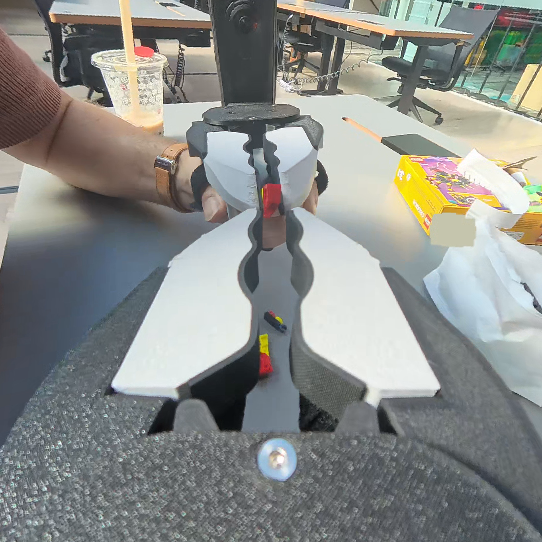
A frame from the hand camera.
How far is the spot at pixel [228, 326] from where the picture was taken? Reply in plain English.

I'd estimate 3.1 inches.

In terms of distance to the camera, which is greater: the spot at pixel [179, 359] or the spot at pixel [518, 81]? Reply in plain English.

The spot at pixel [518, 81] lies farther out.

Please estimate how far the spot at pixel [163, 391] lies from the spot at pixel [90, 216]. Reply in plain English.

Around 14.4 inches.

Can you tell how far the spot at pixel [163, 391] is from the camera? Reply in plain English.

2.6 inches or so.

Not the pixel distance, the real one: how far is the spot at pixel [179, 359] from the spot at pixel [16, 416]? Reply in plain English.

Straight line: 8.6 inches.

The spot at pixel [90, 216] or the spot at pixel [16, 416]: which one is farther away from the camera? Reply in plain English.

The spot at pixel [90, 216] is deeper.

